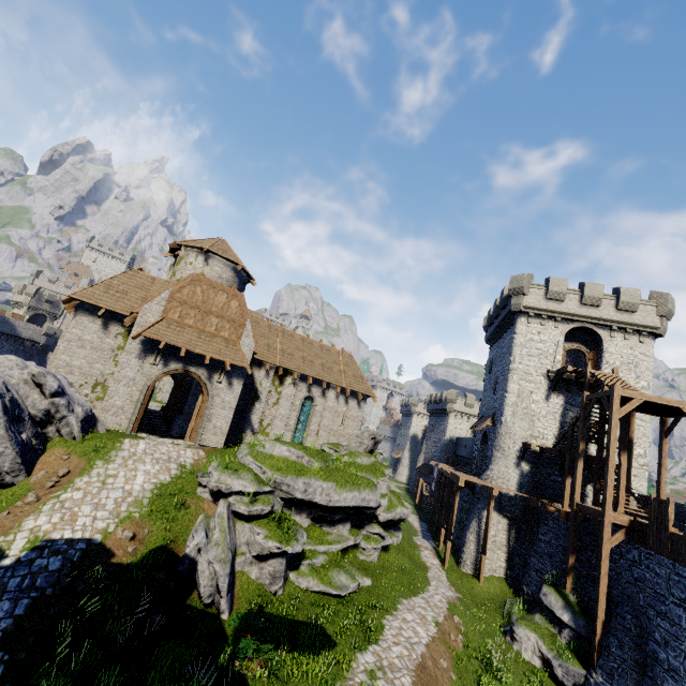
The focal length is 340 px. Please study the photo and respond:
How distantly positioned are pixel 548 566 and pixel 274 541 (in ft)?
52.9

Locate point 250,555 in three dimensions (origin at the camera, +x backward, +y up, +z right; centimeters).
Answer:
(-1348, -836, -364)

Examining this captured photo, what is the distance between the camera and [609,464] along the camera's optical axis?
16.0 meters

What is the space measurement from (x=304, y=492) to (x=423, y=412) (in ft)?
198

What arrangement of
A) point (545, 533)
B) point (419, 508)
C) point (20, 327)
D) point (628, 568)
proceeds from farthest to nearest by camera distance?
point (20, 327) → point (419, 508) → point (545, 533) → point (628, 568)

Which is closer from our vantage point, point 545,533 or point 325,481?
point 325,481

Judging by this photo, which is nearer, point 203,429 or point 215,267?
point 203,429

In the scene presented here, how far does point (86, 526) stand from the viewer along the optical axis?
10648 mm

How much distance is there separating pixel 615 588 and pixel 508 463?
32.3 feet

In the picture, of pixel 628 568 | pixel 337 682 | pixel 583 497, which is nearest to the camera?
pixel 337 682

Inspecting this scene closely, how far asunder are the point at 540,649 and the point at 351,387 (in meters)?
18.3

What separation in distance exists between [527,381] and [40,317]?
271ft

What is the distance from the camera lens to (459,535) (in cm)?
2866

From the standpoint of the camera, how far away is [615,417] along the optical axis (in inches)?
647

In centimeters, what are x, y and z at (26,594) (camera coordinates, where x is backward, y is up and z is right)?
(-838, -614, -774)

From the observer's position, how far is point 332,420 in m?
27.4

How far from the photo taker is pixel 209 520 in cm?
1313

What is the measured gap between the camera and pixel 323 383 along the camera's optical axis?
2688 cm

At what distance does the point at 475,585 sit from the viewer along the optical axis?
21656mm

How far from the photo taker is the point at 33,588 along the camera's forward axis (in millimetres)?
8539

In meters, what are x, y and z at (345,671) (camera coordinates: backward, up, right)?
(-10.48, -10.03, 0.08)

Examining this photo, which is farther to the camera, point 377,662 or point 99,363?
point 99,363

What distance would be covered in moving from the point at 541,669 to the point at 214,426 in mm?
19746
